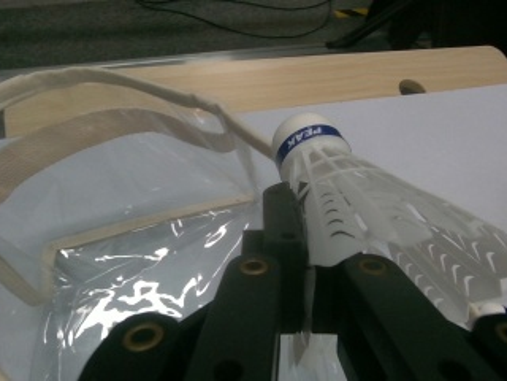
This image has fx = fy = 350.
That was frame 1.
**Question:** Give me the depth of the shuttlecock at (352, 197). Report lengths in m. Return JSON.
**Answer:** {"value_m": 0.107}

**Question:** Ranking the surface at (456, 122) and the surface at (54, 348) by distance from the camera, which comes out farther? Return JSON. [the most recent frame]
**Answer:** {"value": "surface at (456, 122)"}

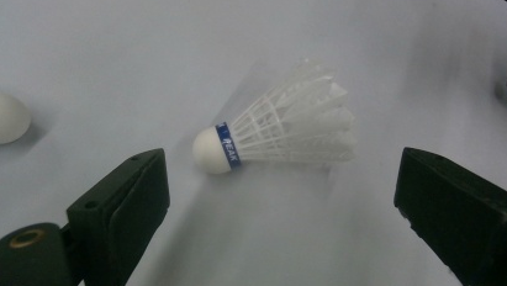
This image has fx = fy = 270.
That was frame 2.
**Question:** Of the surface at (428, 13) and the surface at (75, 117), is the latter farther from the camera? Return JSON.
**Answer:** {"value": false}

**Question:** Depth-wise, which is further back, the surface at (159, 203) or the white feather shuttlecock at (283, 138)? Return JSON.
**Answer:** {"value": "white feather shuttlecock at (283, 138)"}

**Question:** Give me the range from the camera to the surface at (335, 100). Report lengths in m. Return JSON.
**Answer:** {"value_m": 0.125}

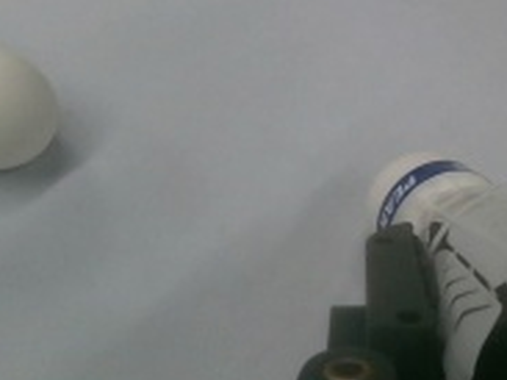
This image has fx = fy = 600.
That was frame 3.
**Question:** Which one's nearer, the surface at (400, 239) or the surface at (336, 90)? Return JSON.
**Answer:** {"value": "surface at (400, 239)"}

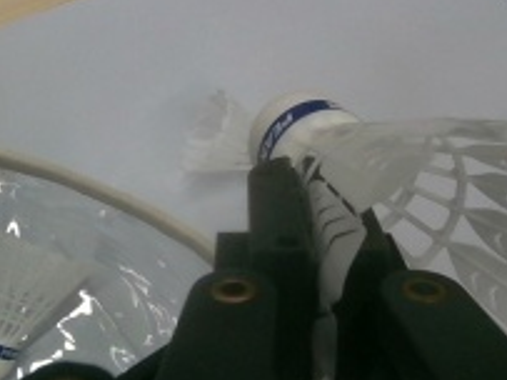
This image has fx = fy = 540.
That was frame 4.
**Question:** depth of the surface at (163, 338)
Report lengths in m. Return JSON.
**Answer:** {"value_m": 0.346}

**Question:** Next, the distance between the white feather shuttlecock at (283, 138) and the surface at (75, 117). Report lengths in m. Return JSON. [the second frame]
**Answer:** {"value_m": 0.117}

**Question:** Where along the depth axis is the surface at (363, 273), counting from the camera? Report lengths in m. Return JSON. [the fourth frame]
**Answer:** {"value_m": 0.080}

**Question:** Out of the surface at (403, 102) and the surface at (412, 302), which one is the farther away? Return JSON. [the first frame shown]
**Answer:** {"value": "surface at (403, 102)"}

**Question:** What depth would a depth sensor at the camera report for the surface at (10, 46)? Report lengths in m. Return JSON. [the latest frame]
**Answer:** {"value_m": 0.391}

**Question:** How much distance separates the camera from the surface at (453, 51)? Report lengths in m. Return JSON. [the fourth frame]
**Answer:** {"value_m": 0.542}

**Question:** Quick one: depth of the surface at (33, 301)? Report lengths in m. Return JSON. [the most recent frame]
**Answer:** {"value_m": 0.315}

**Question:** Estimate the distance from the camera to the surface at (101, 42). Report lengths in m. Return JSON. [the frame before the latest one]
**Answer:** {"value_m": 0.167}

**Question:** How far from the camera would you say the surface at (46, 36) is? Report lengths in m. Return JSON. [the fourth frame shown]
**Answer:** {"value_m": 0.403}

